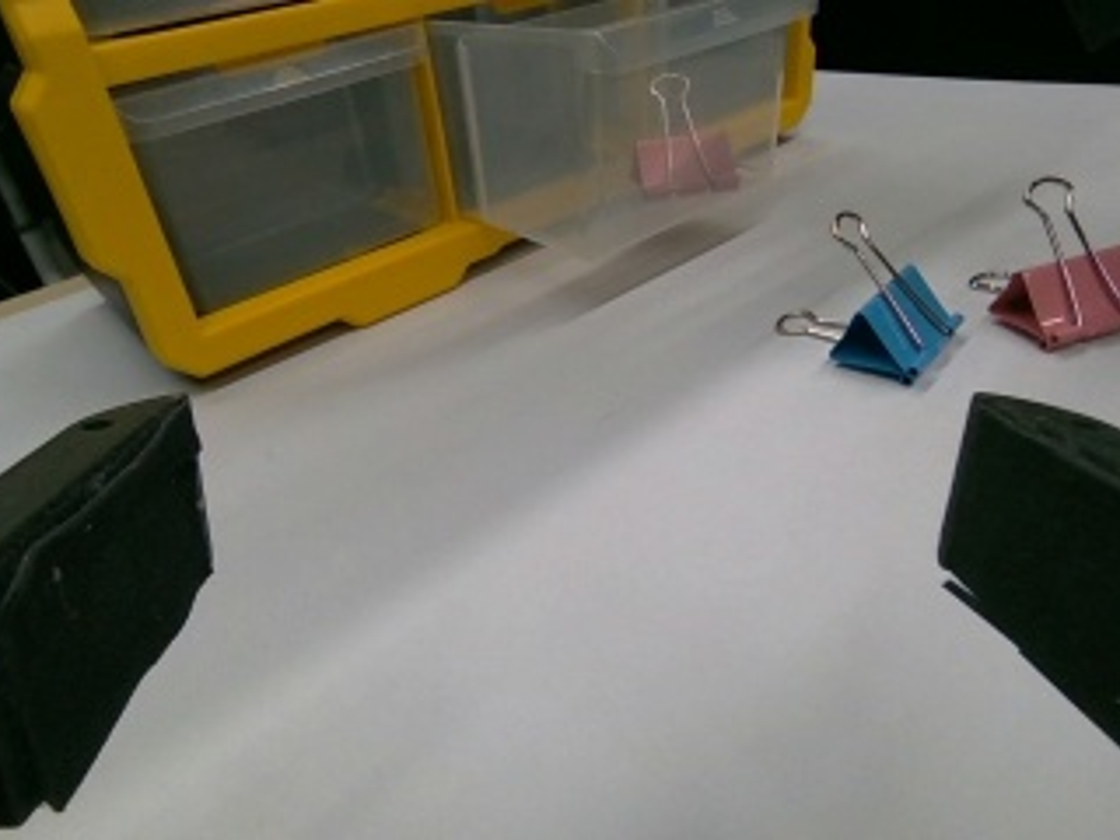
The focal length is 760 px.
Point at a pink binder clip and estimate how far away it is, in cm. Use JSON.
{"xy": [684, 166], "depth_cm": 29.5}
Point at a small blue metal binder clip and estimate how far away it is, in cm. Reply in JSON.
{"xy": [894, 337], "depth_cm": 23.9}
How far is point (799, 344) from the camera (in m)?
0.27
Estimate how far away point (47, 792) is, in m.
0.07
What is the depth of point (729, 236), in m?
0.35
